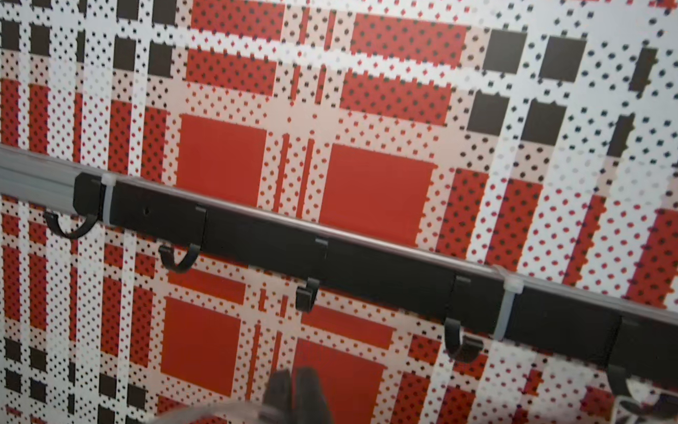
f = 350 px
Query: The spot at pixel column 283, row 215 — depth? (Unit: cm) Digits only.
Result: 23.8
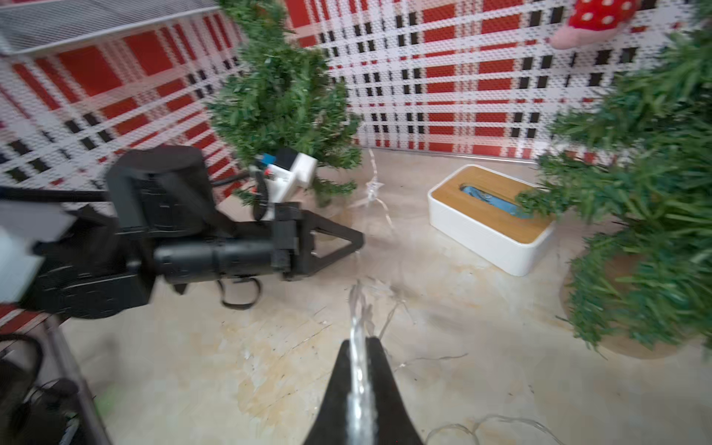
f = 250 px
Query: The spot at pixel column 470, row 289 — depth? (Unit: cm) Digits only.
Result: 35.8
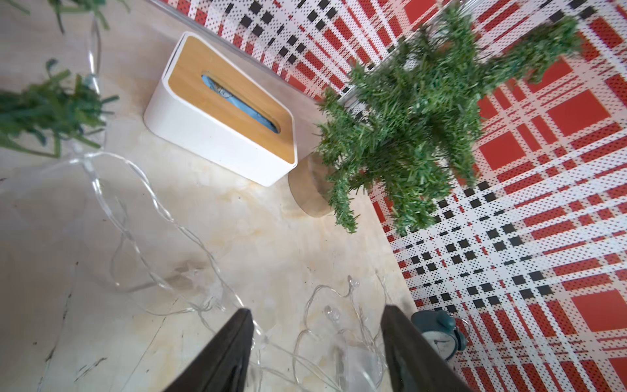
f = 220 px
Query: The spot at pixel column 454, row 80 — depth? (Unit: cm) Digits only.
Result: 26.6
